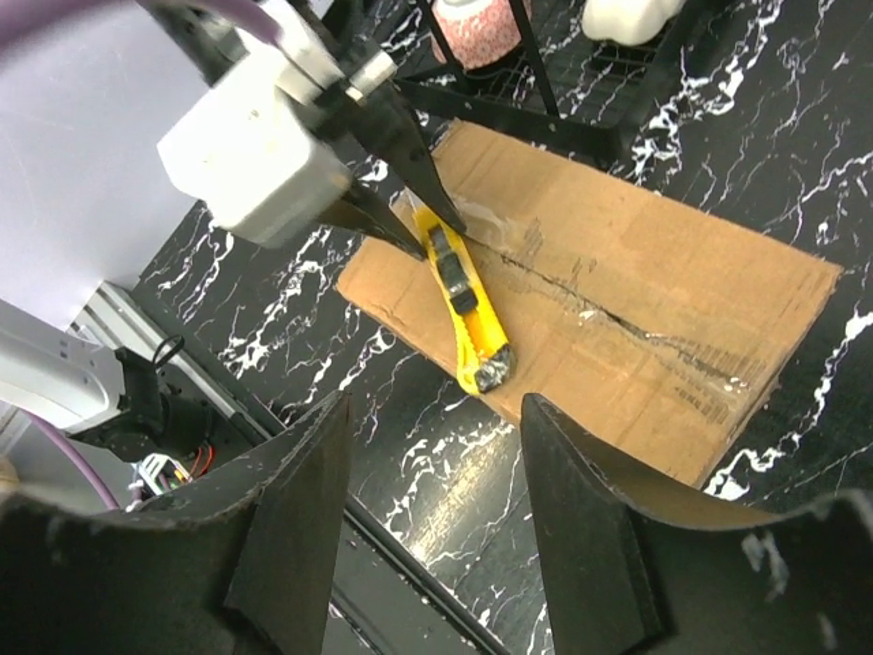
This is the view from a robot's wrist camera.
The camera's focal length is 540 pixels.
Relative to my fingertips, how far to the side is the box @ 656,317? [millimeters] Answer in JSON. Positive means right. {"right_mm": 113}
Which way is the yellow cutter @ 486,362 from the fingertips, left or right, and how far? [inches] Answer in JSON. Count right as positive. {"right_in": 1.0}
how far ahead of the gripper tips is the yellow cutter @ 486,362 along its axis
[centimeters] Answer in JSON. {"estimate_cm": 9.4}
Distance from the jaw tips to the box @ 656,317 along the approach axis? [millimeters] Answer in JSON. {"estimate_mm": 102}
